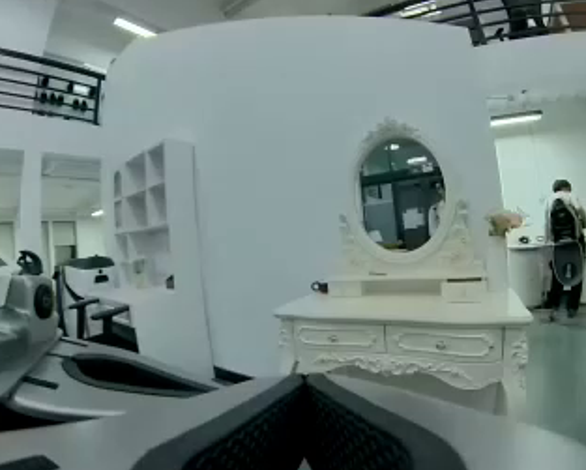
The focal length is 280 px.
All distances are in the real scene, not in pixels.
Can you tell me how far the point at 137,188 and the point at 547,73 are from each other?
13.188ft

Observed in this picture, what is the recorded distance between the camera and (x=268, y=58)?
1771mm

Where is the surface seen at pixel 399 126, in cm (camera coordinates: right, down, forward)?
(51.2, -53.0, 126.5)

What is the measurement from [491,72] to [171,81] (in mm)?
3234

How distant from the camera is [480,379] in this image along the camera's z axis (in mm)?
767

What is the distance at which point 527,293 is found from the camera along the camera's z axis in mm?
2699

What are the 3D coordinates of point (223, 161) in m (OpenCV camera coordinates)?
(-0.509, -0.532, 2.015)

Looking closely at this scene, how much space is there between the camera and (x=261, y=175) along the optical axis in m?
1.813

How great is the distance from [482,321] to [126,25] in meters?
4.487

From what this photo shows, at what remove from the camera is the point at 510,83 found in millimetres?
2360

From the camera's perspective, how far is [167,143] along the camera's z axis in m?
2.065

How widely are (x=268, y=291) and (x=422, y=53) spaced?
5.378ft

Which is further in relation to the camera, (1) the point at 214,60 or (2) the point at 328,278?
(1) the point at 214,60

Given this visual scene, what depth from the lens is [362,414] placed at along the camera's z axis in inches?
3.02

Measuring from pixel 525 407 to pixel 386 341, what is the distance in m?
0.542

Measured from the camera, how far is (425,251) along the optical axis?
1.235 meters

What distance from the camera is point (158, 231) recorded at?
2.152m

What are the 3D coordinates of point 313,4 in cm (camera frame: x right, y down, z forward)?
(23.3, -306.0, 315.3)

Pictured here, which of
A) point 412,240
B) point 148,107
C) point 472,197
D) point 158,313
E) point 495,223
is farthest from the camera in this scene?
point 148,107

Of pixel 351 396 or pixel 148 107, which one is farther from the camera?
pixel 148 107

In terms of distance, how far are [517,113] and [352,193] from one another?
9.436ft

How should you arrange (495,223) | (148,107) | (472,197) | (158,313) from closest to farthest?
(495,223)
(472,197)
(158,313)
(148,107)

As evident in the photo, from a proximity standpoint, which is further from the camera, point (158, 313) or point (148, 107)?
point (148, 107)
